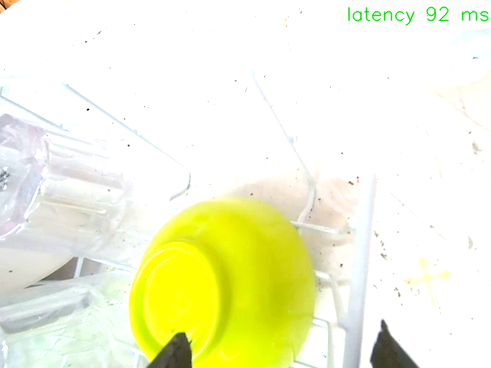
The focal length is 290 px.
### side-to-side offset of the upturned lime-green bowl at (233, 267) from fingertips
2.1 centimeters to the left to line up with the upturned lime-green bowl at (233, 267).

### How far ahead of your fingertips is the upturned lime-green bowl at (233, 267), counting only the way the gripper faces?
Estimated 4.4 centimeters.

